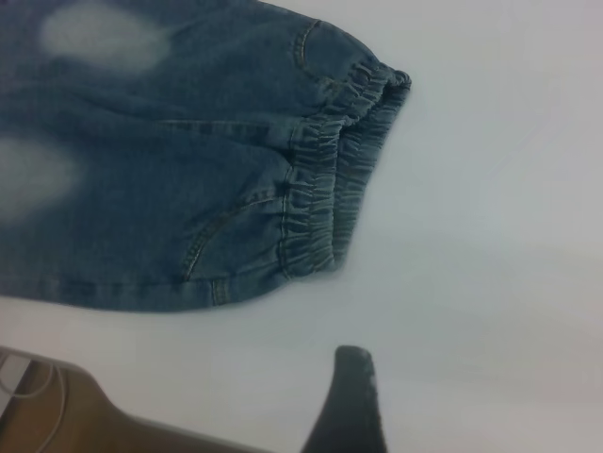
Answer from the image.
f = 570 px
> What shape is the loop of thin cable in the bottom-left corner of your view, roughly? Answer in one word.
Curved
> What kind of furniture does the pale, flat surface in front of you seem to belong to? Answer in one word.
Table
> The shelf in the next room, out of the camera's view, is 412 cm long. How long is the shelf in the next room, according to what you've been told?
The shelf in the next room is 412 cm long.
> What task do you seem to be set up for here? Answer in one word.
Folding
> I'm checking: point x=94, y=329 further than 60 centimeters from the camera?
no
